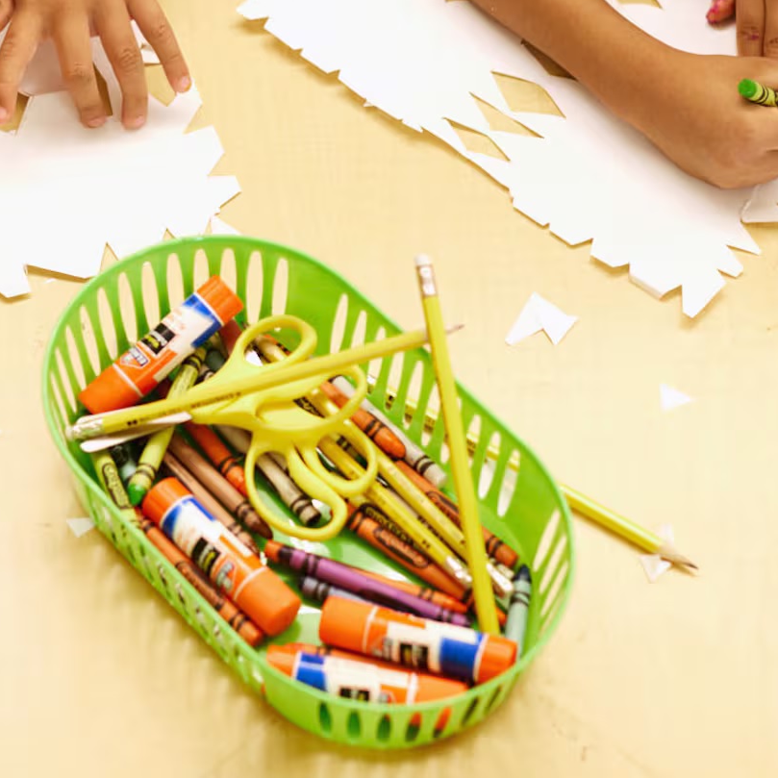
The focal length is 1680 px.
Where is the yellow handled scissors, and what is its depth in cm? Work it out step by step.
Position in the image: (293, 429)
Opposite edges: (251, 326), (336, 534)
Size in the image = sqrt((336 - 251)**2 + (534 - 326)**2) = 225 px
True size ~ 9.4 cm
Distance from the camera = focal length * true size / size in the image = 1680 * 9.4 / 225 = 70.2 cm
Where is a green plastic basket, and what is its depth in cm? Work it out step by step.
Position in the image: (393, 389)
Opposite edges: (112, 269), (517, 675)
Size in the image = sqrt((517 - 112)**2 + (675 - 269)**2) = 573 px
True size ~ 24.3 cm
Distance from the camera = focal length * true size / size in the image = 1680 * 24.3 / 573 = 71.2 cm
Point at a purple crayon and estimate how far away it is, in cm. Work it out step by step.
Position in the image: (359, 583)
Opposite edges: (265, 547), (470, 626)
Size in the image = sqrt((470 - 265)**2 + (626 - 547)**2) = 220 px
True size ~ 8.9 cm
Distance from the camera = focal length * true size / size in the image = 1680 * 8.9 / 220 = 68.0 cm
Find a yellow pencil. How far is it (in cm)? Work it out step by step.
Position in the image: (239, 388)
Opposite edges: (66, 434), (458, 326)
Size in the image = sqrt((458 - 66)**2 + (434 - 326)**2) = 407 px
True size ~ 16.6 cm
Distance from the camera = focal length * true size / size in the image = 1680 * 16.6 / 407 = 68.5 cm
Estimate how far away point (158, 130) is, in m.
0.850
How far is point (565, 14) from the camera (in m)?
0.869
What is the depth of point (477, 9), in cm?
90.9
